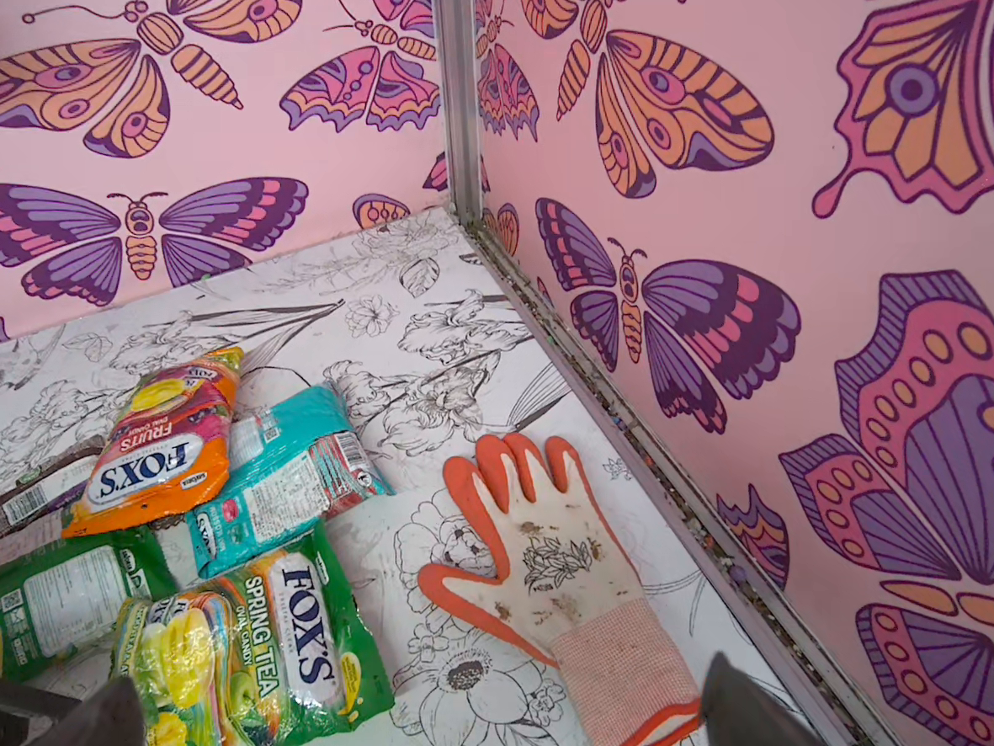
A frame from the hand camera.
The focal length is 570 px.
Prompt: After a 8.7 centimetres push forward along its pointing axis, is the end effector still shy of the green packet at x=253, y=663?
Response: Yes

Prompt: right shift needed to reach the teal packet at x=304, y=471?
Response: No

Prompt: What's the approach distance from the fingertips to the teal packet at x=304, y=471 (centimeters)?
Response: 30.4

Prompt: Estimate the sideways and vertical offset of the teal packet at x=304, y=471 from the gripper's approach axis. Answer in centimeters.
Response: 8.6 left, 16.8 down

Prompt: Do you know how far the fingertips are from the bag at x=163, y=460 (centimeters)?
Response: 39.9

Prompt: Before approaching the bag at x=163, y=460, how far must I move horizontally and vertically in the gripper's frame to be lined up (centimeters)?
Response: 19.4 left, 16.1 down

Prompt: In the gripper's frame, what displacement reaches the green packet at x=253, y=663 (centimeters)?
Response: 9.7 left, 20.7 down, 17.4 forward

